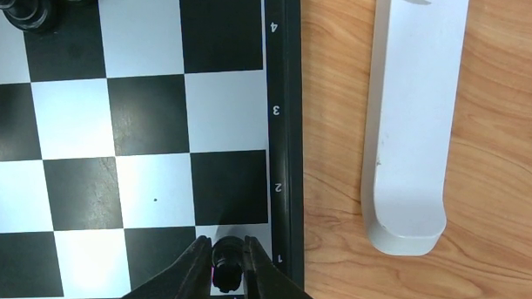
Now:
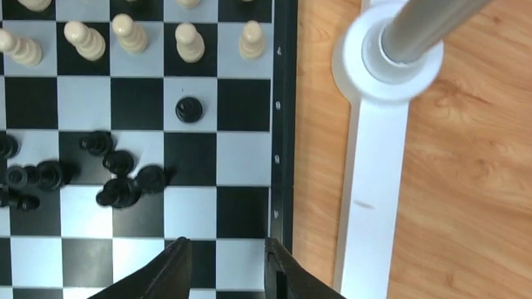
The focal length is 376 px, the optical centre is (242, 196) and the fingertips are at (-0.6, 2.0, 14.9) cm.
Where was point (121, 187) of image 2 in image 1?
out of view
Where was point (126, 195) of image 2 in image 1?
[35, 3]
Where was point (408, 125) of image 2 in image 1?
out of view
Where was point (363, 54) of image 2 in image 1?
out of view
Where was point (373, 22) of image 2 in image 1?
out of view
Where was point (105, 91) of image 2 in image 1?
out of view
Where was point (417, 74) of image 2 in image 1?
out of view
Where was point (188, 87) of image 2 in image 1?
out of view
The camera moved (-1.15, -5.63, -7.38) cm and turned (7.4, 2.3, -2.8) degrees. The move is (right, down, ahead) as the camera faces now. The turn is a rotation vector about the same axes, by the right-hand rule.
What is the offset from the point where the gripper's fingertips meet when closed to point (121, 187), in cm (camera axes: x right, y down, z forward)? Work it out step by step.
Same point in image 1: out of view, so can't triangulate
Estimated depth: about 21.7 cm
Right of the camera = (x - centre x) * depth / focal length = (121 - 242) * 21.7 / 376 = -7.0 cm
Down from the camera = (y - centre y) * depth / focal length = (187 - 196) * 21.7 / 376 = -0.5 cm
Offset = (right, down, depth) - fingertips = (-7.0, -0.5, 21.7) - (-0.6, 2.0, 14.9) = (-6.4, -2.5, 6.8) cm
Between the fingers? no
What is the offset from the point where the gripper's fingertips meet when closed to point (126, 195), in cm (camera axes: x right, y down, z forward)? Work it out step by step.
Same point in image 1: (35, 3)
Lens distortion: small
Corrected for the turn = (35, 3) rotated by (-7.4, -2.3, 2.8) degrees = (36, 48)
Shift in y = 48 - 195 = -147 px
Pixels from centre = 48 - 196 = -148 px
Depth = (focal length * move down - pixels from centre * move ahead) / shift = (376 * (-5.63) - (-148) * (-7.38)) / (-147) = (-2116.88 - 1092.24) / (-147) = -3209.12 / (-147) = 21.8 cm
Right of the camera = (x - centre x) * depth / focal length = (126 - 242) * 21.8 / 376 = -6.7 cm
Down from the camera = (y - centre y) * depth / focal length = (195 - 196) * 21.8 / 376 = -0.1 cm
Offset = (right, down, depth) - fingertips = (-6.7, -0.1, 21.8) - (-0.6, 2.0, 14.9) = (-6.1, -2.1, 6.9) cm
Between the fingers? no
